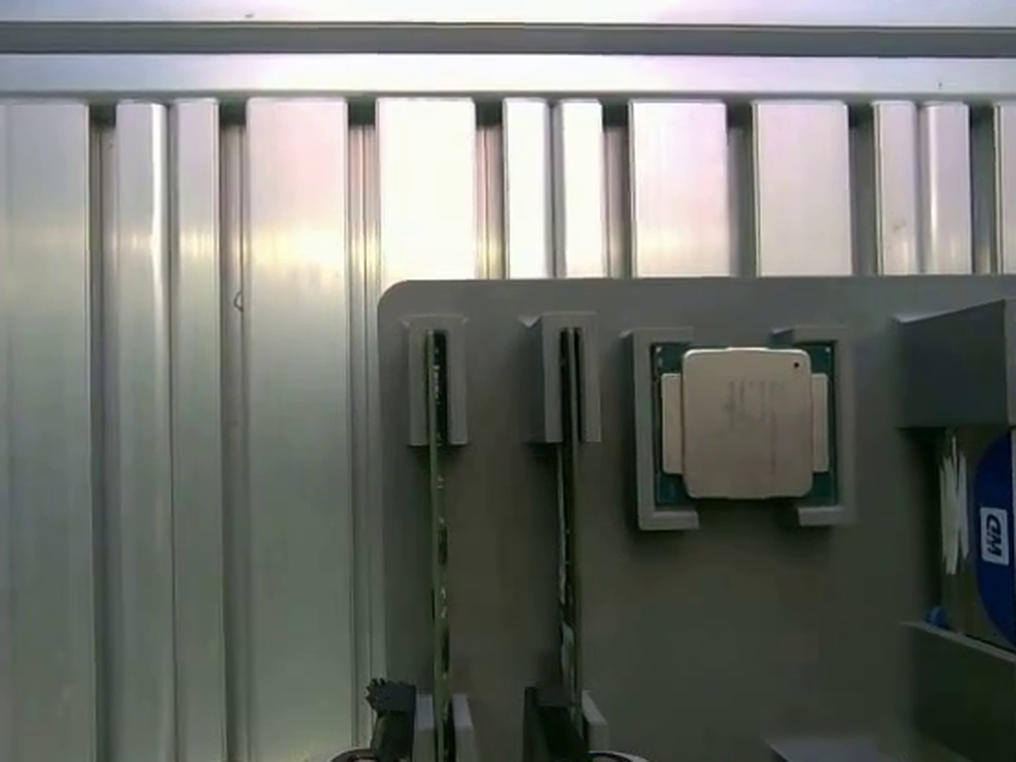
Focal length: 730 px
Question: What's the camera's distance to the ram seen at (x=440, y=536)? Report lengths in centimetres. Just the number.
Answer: 20.1

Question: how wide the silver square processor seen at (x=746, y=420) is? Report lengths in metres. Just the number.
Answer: 0.038

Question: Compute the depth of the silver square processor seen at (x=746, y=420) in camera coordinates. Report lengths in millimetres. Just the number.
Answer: 206

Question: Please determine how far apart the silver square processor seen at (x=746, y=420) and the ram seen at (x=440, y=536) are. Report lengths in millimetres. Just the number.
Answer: 93

